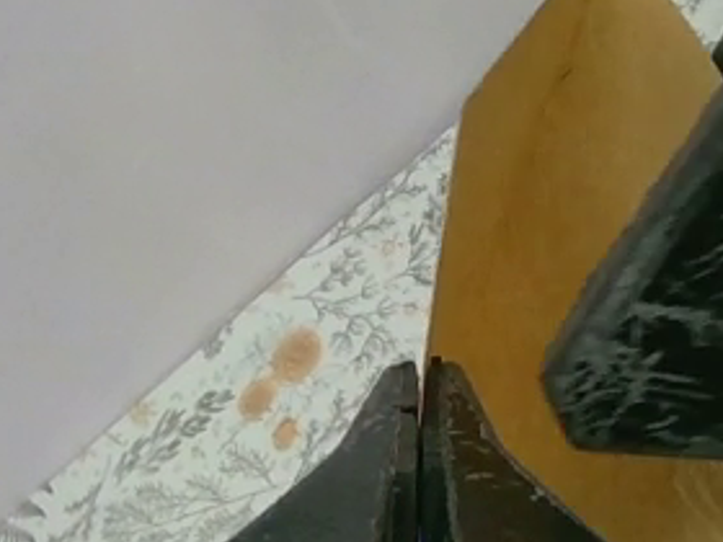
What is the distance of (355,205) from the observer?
0.738 metres

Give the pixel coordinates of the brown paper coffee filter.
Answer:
(564,192)

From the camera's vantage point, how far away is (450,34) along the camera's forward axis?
682 mm

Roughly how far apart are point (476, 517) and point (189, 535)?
62.5 centimetres

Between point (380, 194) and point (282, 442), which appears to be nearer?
point (282, 442)

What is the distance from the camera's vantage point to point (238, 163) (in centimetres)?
67.4

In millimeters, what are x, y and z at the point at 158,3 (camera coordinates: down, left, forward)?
(-151, 114, 579)

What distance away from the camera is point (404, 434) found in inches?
4.50

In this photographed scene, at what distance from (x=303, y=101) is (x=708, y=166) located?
0.592 m

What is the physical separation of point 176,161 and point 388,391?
21.15 inches

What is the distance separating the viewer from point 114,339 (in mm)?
719

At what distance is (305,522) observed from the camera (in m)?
0.089

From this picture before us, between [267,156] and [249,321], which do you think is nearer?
[267,156]

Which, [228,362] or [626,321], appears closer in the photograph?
[626,321]

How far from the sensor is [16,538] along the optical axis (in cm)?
76.4

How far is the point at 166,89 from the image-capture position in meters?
0.615

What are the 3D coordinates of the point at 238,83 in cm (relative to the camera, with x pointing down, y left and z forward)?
(-11.6, 7.5, 63.4)
